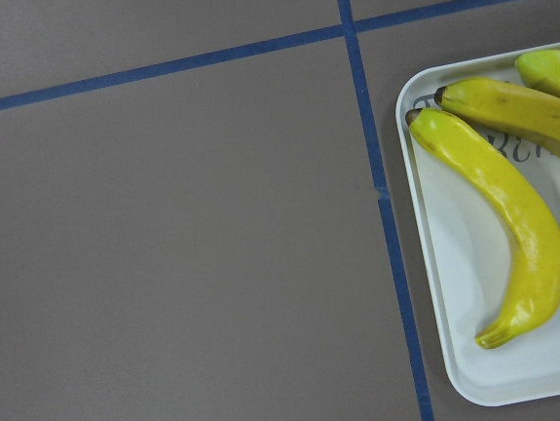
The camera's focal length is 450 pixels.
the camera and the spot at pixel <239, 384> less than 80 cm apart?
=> yes
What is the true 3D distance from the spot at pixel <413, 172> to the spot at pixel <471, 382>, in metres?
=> That's roughly 0.172 m.
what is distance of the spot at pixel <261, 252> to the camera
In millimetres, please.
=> It's roughly 368 mm from the lens.
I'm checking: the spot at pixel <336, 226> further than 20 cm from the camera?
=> yes
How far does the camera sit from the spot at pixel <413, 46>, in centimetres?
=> Somewhere near 36.7 cm.
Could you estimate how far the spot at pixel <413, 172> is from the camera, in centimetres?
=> It's 35.8 cm away.
